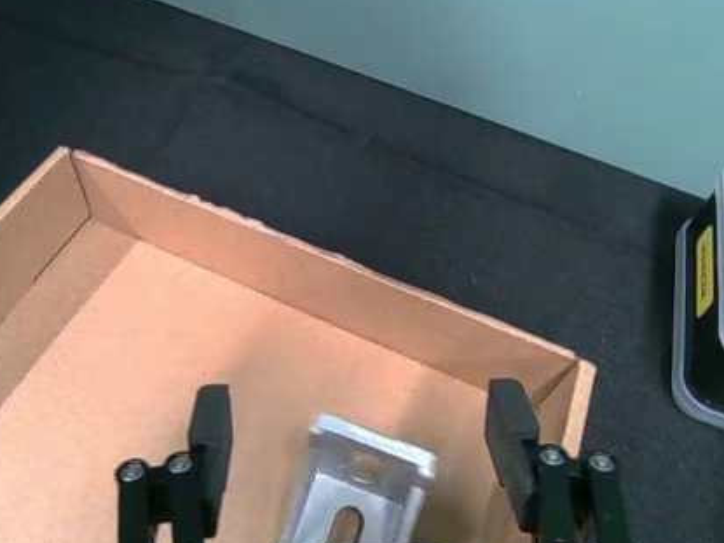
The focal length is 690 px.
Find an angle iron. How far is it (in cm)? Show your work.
Position in the image: (353, 498)
Edge pixels: (303, 486), (417, 519)
Size in pixels = √((417 − 303)² + (519 − 486)²) = 119 px
Real size ≈ 3.7 cm
Distance from the camera = focal length × real size / size in pixels = 690 × 3.7 / 119 = 21.5 cm
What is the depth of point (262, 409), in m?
0.236
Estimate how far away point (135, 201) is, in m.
0.261
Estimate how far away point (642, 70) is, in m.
0.566
